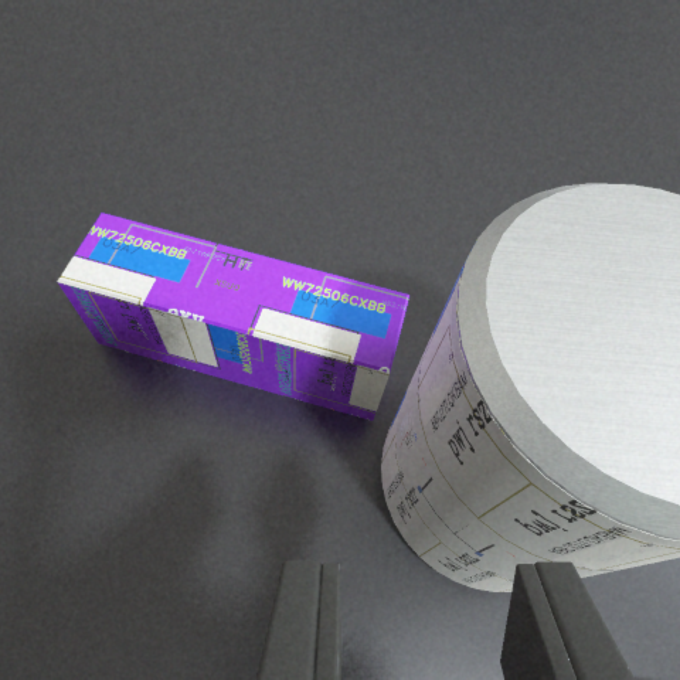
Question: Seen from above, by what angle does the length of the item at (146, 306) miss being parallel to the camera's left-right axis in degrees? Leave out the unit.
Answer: 15

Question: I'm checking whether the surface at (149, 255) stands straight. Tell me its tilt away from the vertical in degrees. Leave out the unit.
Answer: 90

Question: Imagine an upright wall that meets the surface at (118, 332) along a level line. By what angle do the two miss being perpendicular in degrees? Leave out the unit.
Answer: 90

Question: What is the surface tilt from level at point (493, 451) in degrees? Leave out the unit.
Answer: 90

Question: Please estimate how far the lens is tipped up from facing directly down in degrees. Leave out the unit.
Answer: 29

